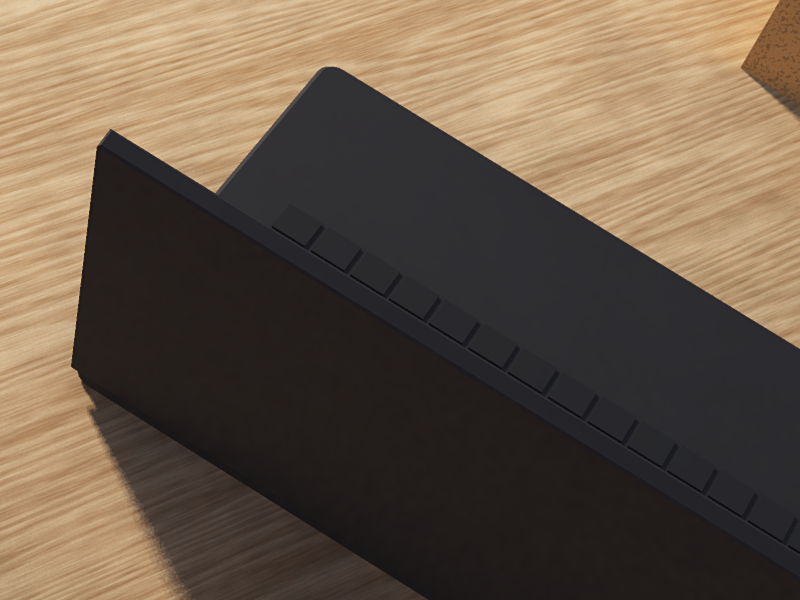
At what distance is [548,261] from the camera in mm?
1201

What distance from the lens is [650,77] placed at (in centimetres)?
131.2

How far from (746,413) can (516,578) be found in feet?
0.653

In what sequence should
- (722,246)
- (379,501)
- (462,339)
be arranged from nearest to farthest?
1. (379,501)
2. (462,339)
3. (722,246)

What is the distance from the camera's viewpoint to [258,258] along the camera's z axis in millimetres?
917

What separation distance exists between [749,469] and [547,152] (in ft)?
0.602

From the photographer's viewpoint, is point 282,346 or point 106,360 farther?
point 106,360

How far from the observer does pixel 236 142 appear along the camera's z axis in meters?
1.205

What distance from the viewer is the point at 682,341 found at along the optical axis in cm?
119.7

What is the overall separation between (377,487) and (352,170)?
0.215 metres

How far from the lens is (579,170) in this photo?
4.131ft

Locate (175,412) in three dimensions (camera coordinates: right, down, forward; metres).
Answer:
(-0.085, 0.043, 1.071)

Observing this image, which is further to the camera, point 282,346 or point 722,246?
point 722,246

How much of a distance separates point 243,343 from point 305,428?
0.049m

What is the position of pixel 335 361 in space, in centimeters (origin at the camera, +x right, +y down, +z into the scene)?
(-2.2, 2.1, 95.1)

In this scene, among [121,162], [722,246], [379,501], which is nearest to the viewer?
[121,162]

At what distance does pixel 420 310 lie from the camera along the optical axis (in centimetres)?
116.0

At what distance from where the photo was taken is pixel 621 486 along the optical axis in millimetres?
908

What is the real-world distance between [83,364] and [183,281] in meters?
0.130

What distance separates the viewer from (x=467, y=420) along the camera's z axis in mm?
931

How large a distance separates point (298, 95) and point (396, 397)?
300 mm

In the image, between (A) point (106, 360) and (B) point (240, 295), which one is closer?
(B) point (240, 295)

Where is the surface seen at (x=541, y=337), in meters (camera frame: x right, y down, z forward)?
(0.059, 0.016, 1.173)
